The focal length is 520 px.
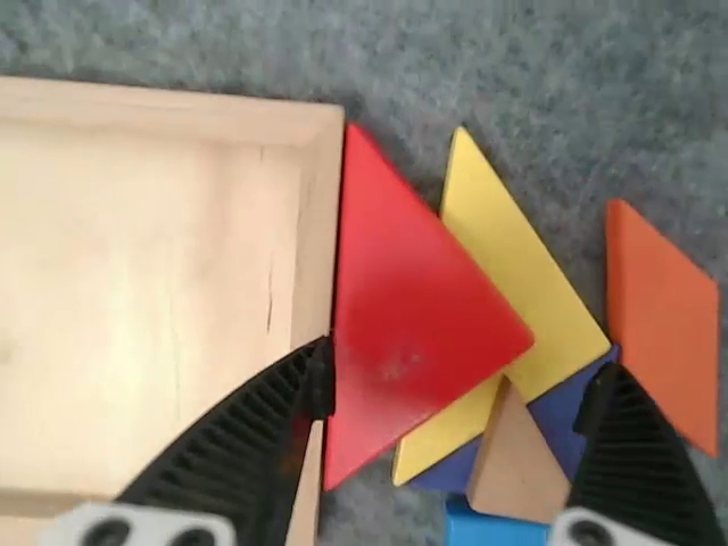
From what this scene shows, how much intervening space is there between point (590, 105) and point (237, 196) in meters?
0.10

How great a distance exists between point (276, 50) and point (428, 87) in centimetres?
4.0

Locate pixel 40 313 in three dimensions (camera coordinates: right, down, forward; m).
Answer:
(-0.087, 0.013, 0.141)

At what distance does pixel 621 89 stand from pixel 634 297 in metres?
0.05

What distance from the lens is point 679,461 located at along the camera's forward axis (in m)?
0.09

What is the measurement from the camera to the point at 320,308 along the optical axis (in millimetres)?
134

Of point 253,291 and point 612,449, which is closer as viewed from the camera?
point 612,449

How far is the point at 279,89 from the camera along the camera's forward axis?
135 mm

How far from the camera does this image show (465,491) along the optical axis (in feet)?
0.47

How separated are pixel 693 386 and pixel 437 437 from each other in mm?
70

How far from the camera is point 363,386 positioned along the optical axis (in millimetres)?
133

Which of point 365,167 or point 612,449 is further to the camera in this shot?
point 365,167

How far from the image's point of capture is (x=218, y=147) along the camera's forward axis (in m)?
0.14

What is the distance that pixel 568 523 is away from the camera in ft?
0.24

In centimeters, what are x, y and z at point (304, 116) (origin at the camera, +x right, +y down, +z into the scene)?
(-1.4, -3.8, 13.1)

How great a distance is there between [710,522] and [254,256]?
0.362 feet

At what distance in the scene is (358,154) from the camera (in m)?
0.13

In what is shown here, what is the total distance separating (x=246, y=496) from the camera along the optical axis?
0.08m

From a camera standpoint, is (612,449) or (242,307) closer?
(612,449)

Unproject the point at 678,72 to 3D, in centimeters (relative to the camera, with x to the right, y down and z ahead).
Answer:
(8.3, -5.0, 13.4)

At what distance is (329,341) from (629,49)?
0.350 ft
